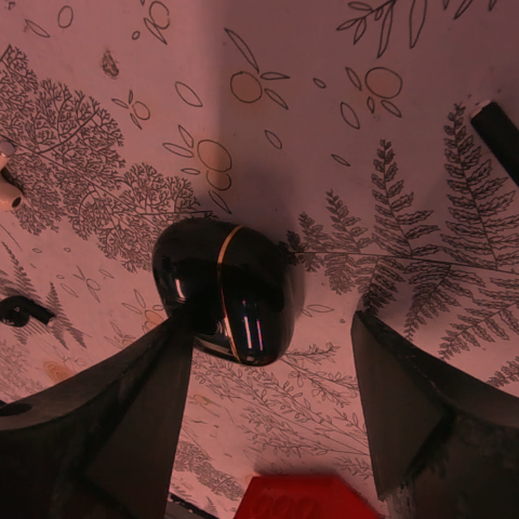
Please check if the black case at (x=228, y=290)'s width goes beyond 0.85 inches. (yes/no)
yes
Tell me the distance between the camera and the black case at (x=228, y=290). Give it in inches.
5 inches
